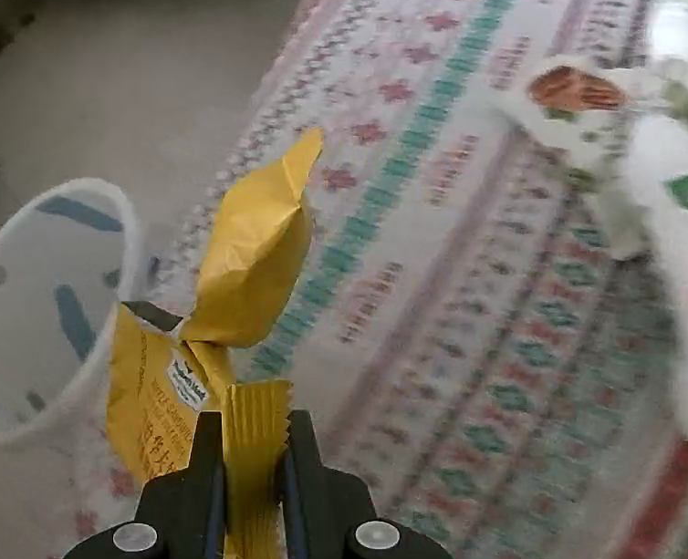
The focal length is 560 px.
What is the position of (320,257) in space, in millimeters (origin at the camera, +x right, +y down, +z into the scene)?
(-10, -9, 243)

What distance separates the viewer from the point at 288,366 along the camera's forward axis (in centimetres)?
22.4

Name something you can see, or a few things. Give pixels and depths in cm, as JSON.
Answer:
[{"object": "patterned bedspread", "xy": [478, 284], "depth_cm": 21.3}, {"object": "yellow snack bag", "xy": [243, 300], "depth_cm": 12.2}]

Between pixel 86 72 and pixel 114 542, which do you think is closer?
pixel 114 542

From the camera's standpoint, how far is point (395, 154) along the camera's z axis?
0.254 meters

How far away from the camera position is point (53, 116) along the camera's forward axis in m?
1.002

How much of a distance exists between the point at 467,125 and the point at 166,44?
88.6 cm

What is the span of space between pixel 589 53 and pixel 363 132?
122mm

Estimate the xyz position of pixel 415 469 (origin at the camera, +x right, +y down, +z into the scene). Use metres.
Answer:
(0.026, 0.066, 0.189)

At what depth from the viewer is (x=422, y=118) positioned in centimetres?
25.7

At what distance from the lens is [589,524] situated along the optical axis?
0.161 m

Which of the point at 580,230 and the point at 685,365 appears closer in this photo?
the point at 685,365

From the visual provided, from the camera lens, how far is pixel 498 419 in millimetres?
188

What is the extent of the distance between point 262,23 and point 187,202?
364mm

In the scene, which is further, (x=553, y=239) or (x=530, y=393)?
(x=553, y=239)

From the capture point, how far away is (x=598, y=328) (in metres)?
0.190

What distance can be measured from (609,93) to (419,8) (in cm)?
12.6

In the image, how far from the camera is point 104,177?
83.9 cm
